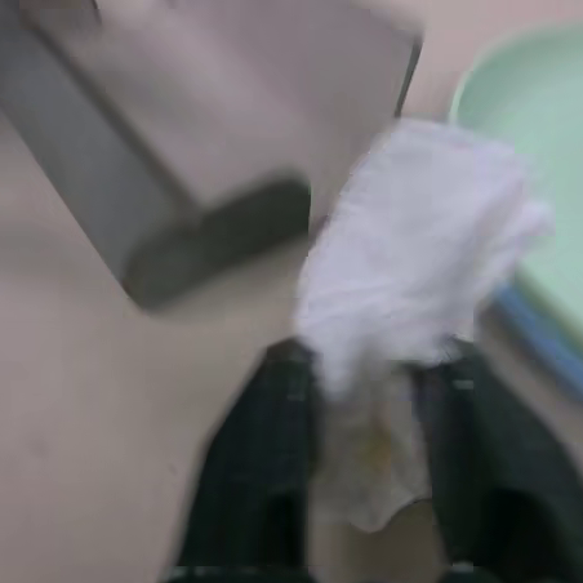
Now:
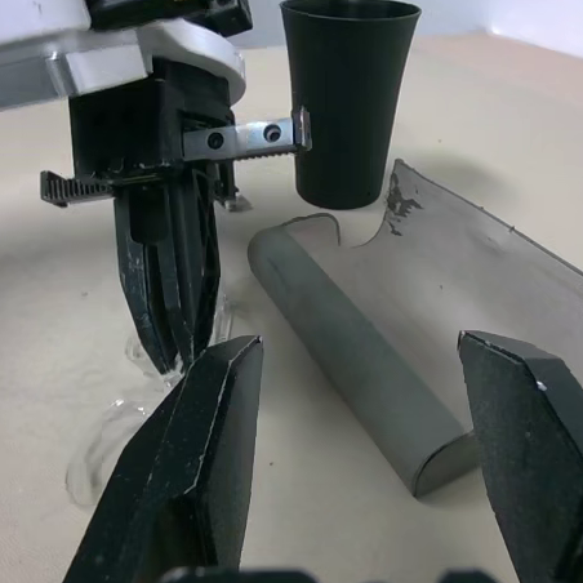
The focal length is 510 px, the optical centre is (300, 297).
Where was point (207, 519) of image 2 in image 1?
on the gripper
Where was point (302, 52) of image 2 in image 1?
out of view
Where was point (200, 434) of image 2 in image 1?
on the gripper
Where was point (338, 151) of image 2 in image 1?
out of view
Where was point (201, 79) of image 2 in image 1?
out of view
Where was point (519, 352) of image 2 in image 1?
on the gripper
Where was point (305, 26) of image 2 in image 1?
out of view
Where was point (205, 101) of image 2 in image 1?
out of view
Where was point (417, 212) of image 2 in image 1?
out of view
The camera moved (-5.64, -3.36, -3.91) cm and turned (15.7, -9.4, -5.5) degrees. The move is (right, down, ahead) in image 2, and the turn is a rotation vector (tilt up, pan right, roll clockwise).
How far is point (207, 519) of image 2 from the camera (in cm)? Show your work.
Match in image 1: it moves with the camera, so can't triangulate
Depth by eye ~ 6.2 cm
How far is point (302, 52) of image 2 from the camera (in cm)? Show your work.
Match in image 1: out of view, so can't triangulate
Depth by eye ~ 28.1 cm
